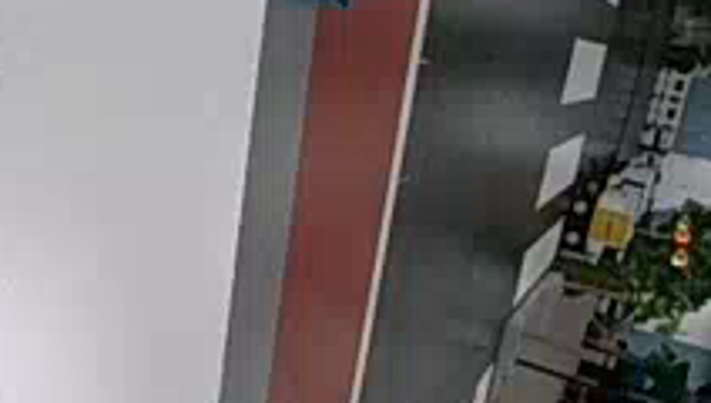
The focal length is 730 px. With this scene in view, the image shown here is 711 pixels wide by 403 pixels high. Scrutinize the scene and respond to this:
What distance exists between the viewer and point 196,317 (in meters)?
0.500

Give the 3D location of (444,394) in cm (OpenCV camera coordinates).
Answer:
(62.2, 138.5, 522.5)

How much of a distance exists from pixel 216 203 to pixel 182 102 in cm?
8.5

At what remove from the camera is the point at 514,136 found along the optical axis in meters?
5.216

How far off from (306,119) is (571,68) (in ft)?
15.550

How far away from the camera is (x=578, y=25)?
6.344 m

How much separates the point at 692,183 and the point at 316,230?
11.431 meters

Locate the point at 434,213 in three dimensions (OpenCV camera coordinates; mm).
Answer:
(398, 67, 3882)

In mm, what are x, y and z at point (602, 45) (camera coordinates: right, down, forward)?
(2451, -1561, 7764)

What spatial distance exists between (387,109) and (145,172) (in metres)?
2.543

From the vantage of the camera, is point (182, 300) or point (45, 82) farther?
point (182, 300)

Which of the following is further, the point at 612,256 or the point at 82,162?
the point at 612,256

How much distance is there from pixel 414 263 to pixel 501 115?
1.368m

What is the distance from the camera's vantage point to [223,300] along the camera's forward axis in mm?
527

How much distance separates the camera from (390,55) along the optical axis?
281.7 centimetres

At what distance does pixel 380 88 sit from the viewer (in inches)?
110.35

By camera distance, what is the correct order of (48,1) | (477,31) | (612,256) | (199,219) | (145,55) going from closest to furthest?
(48,1) → (145,55) → (199,219) → (477,31) → (612,256)

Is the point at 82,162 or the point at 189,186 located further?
the point at 189,186

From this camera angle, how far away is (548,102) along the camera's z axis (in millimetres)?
6010

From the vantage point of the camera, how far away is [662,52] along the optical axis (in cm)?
1269.9

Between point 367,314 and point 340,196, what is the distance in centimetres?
81.0

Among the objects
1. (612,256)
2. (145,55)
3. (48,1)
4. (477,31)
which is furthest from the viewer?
(612,256)

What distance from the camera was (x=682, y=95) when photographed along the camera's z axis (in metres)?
12.561
